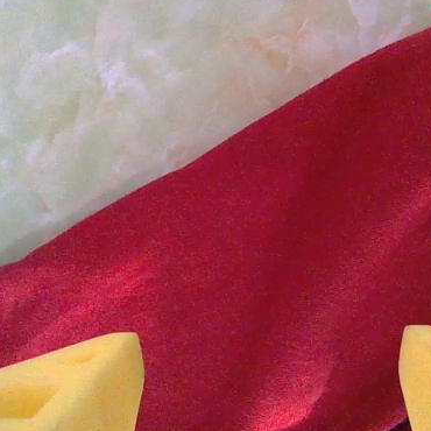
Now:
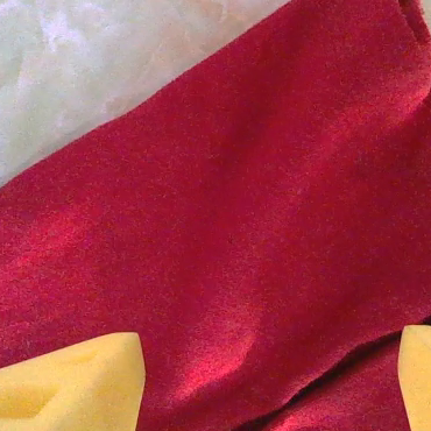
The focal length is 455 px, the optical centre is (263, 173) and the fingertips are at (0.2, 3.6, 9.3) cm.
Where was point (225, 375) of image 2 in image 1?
[293, 426]
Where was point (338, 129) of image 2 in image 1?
[413, 185]
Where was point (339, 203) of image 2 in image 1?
[413, 257]
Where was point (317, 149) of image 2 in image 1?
[392, 204]
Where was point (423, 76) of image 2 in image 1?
out of view
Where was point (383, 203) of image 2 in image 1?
out of view
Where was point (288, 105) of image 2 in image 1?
[361, 159]
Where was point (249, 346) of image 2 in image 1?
[319, 398]
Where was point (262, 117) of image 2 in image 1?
[333, 170]
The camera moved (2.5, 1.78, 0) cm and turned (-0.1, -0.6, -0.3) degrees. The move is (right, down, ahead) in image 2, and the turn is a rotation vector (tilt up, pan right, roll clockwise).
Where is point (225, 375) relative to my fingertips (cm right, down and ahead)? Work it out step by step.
In image 1: (293, 426)
Lens distortion: small
Corrected for the turn = (293, 426) rotated by (0.1, 0.6, 0.3) degrees = (296, 425)
Parallax in x = 296 - 225 = 71 px
Pixels from centre = 296 - 263 = 33 px
Depth = (focal length * move right - pixels from centre * move ahead) / parallax = (455 * 2.5 - 33 * 0) / 71 = (1137.5 - 0) / 71 = 1137.5 / 71 = 16.0 cm
Right of the camera = (x - centre x) * depth / focal length = (225 - 263) * 16.0 / 455 = -1.3 cm
Down from the camera = (y - centre y) * depth / focal length = (375 - 173) * 16.0 / 455 = 7.1 cm
From the fingertips = (right, down, depth) - fingertips = (-1.3, 7.1, 16.0) - (0.2, 3.6, 9.3) = (-1.5, 3.5, 6.7) cm
Between the fingers? no
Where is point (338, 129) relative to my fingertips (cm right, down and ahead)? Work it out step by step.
In image 1: (413, 185)
Lens distortion: small
Corrected for the turn = (413, 185) rotated by (0.1, 0.6, 0.3) degrees = (418, 185)
Parallax in x = 418 - 338 = 80 px
Pixels from centre = 418 - 263 = 155 px
Depth = (focal length * move right - pixels from centre * move ahead) / parallax = (455 * 2.5 - 155 * 0) / 80 = (1137.5 - 0) / 80 = 1137.5 / 80 = 14.2 cm
Right of the camera = (x - centre x) * depth / focal length = (338 - 263) * 14.2 / 455 = 2.3 cm
Down from the camera = (y - centre y) * depth / focal length = (129 - 173) * 14.2 / 455 = -1.4 cm
From the fingertips = (right, down, depth) - fingertips = (2.3, -1.4, 14.2) - (0.2, 3.6, 9.3) = (2.1, -5.0, 4.9) cm
Between the fingers? no
